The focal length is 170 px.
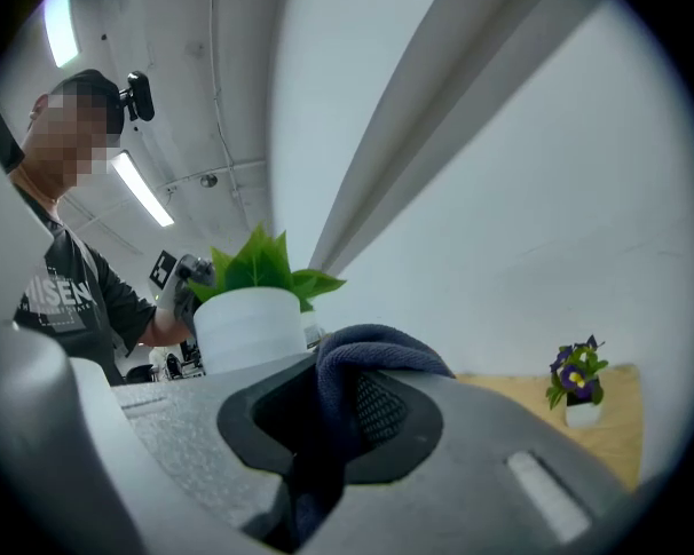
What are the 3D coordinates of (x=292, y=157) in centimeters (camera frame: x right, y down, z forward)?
(-32.6, -73.3, 88.9)

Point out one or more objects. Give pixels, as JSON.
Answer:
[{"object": "cloth", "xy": [369, 354]}, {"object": "pot", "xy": [249, 330]}]

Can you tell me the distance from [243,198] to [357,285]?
7.594ft

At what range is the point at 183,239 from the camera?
7.810 ft

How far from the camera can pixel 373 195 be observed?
64.8cm

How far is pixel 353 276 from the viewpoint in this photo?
1027 millimetres

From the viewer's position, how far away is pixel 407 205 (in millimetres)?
531

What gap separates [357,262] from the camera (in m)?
0.93

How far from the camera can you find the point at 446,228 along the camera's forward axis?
43.8 cm

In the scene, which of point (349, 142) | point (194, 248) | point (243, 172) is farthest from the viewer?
point (194, 248)

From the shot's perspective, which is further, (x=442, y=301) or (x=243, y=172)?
(x=243, y=172)

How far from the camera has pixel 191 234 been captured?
7.767ft

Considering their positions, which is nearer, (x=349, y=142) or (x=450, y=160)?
(x=450, y=160)

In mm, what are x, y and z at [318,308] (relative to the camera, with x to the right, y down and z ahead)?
(-337, 375, 2056)

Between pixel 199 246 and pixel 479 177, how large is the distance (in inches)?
152.05

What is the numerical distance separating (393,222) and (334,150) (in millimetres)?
328

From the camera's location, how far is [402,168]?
490 mm

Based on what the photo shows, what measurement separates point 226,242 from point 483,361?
12.200 feet
